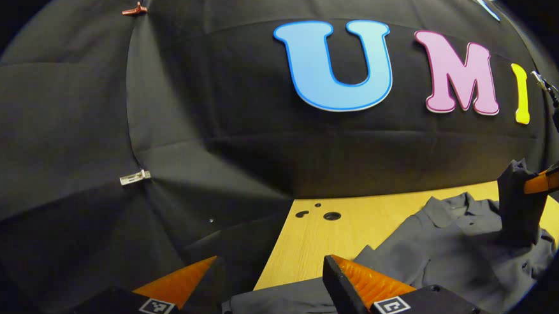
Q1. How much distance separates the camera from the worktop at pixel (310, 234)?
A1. 19.7 inches

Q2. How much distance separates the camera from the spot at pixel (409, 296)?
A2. 2.3 inches

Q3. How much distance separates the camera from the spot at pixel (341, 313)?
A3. 3.1 inches

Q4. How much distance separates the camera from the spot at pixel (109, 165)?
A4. 16.4 inches

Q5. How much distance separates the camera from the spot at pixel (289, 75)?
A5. 20.5 inches

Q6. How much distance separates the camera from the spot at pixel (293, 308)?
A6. 9.6 inches

